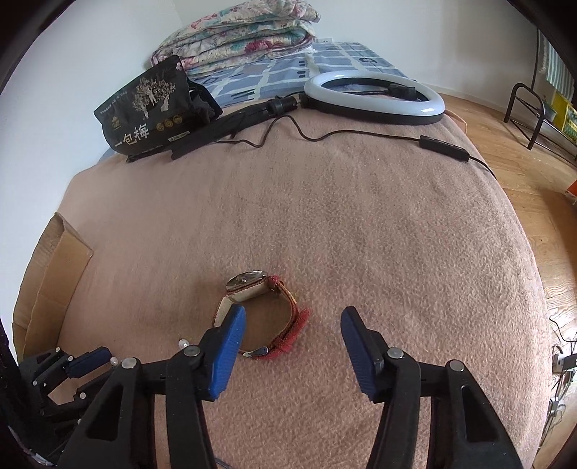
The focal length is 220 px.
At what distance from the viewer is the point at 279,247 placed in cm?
17.8

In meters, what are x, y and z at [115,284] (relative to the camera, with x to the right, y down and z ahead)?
(-0.198, 0.039, 0.193)

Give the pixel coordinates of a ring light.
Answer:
(375, 96)

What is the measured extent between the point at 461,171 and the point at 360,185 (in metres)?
0.14

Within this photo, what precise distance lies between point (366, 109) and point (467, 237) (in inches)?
8.11

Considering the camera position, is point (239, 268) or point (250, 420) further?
point (239, 268)

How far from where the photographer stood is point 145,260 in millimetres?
200

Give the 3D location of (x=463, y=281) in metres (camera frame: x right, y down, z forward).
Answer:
(0.135, 0.024, 0.133)

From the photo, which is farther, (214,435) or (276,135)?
(276,135)

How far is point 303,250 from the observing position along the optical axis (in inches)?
6.81

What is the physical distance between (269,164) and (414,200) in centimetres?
15.9

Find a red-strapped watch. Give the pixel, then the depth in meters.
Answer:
(284,337), 0.126 meters

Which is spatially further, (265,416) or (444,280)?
(444,280)

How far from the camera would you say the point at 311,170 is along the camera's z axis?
0.22m

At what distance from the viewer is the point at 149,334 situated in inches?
6.18

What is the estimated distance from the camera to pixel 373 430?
99mm

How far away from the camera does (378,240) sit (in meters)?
0.17

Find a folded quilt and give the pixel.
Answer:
(245, 25)

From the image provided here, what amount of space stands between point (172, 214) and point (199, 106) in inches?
7.07

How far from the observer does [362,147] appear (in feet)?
0.75
